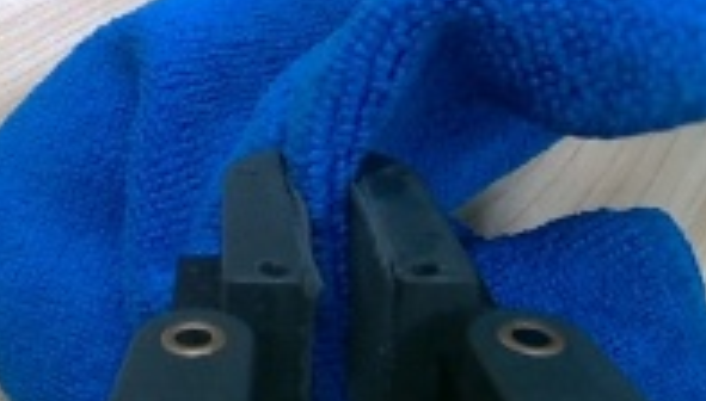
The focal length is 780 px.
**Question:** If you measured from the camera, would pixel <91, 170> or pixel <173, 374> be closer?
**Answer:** Pixel <173, 374>.

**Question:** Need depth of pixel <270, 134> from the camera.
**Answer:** 0.11 metres.

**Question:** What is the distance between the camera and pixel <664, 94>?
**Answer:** 0.09 metres.

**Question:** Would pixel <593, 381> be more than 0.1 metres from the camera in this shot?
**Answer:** No.

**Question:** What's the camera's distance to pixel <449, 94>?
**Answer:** 0.10 metres.

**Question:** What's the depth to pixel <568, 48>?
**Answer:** 0.09 metres.

